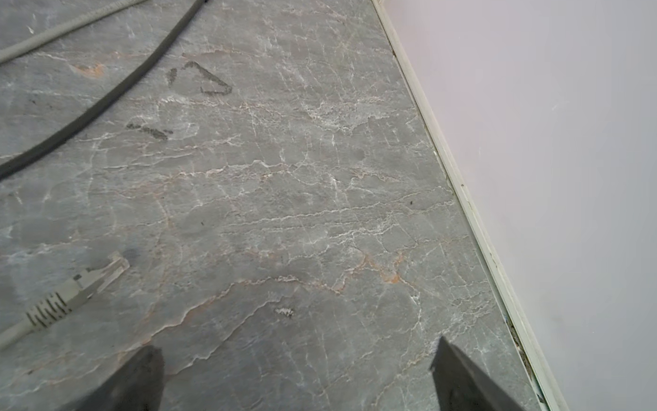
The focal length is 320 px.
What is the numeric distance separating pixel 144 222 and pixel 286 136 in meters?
0.125

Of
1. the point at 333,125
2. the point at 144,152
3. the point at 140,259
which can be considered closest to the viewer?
the point at 140,259

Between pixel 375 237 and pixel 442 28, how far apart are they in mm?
330

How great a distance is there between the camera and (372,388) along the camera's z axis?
20.1cm

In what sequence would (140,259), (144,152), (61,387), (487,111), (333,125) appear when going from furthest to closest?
(487,111)
(333,125)
(144,152)
(140,259)
(61,387)

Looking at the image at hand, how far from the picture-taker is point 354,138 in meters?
0.294

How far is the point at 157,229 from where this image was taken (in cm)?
18.0

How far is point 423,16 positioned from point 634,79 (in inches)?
10.52

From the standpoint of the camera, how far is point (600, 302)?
301 millimetres

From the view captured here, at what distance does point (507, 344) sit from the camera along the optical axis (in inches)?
10.41

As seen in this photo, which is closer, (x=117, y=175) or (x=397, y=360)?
(x=117, y=175)

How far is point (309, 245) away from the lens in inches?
8.79

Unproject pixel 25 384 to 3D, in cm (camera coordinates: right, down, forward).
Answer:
(-13.0, 7.2, 12.9)

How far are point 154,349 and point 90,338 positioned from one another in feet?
0.292

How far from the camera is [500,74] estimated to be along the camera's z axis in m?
0.369

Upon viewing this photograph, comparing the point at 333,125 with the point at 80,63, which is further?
the point at 333,125

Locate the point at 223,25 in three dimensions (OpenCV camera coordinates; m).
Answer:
(-0.100, -0.161, 0.283)

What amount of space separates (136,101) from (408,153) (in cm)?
24.0

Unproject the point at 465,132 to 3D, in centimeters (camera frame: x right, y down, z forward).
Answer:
(16.8, -8.6, 40.8)

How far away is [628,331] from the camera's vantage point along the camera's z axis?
0.286 m

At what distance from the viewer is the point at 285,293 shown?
200 mm
